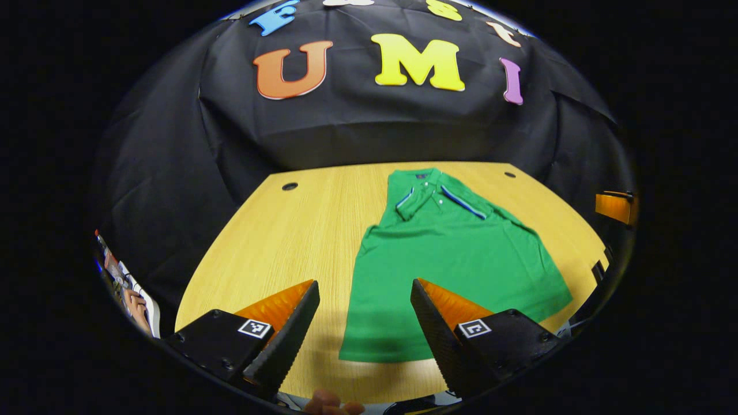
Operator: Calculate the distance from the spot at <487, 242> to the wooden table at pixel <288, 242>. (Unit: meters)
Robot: I'd say 0.367 m.
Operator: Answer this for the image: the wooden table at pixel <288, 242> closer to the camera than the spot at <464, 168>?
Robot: Yes.
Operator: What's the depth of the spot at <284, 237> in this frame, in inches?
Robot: It's roughly 13.3 in from the lens.
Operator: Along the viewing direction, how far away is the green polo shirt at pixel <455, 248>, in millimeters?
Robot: Looks like 276 mm.
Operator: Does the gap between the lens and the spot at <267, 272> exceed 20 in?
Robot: No.
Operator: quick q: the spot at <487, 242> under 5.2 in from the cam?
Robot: No.
